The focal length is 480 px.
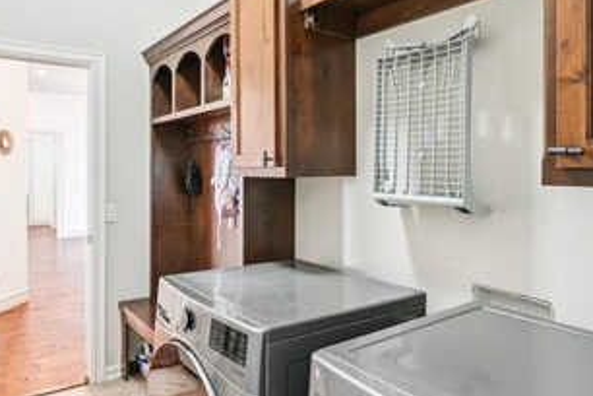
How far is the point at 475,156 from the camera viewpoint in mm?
1544

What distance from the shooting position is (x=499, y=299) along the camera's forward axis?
1.51 metres

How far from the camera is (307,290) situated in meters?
1.65

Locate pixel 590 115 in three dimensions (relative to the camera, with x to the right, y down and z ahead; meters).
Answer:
(0.54, -0.16, 0.94)

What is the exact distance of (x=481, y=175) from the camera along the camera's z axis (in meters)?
1.53

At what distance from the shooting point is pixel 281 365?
1239mm

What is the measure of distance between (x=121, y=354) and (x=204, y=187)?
1.17 meters

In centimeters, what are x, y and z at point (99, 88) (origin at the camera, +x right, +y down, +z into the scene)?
(-121, -67, 283)

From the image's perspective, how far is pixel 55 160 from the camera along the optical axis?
369 inches

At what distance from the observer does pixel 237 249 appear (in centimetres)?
226

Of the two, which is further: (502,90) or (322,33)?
(322,33)

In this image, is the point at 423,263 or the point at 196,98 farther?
the point at 196,98

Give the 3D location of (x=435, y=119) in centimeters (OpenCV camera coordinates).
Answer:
(43, -25, 156)

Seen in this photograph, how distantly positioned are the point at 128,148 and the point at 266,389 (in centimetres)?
219

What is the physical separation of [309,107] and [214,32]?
82cm

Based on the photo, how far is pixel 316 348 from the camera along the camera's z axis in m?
1.33

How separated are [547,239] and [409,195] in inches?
15.8

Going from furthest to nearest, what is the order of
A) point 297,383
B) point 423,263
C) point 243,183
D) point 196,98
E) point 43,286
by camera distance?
point 43,286 > point 196,98 > point 243,183 > point 423,263 > point 297,383

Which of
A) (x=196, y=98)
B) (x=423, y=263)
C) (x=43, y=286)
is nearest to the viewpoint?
(x=423, y=263)

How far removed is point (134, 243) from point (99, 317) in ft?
1.60

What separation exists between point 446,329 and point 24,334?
11.7ft

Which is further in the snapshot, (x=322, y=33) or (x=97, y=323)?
(x=97, y=323)

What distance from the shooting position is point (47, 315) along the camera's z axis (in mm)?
4203
